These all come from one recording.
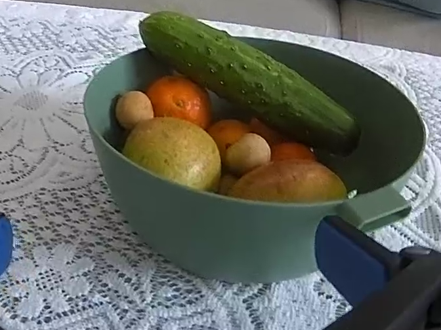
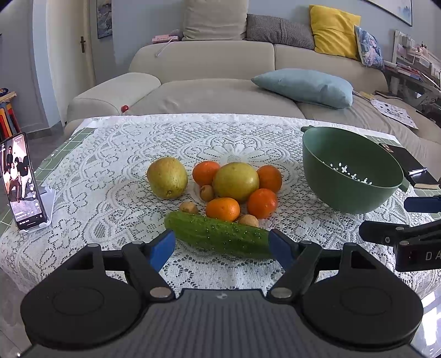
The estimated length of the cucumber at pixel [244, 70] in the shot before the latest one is 6.3 inches.
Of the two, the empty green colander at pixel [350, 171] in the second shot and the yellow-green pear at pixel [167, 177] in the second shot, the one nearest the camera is the yellow-green pear.
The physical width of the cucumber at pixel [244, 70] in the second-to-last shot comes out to 1.5 inches.
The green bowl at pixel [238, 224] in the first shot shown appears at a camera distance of 7.9 inches.
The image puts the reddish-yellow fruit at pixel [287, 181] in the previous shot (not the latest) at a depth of 9.7 inches.
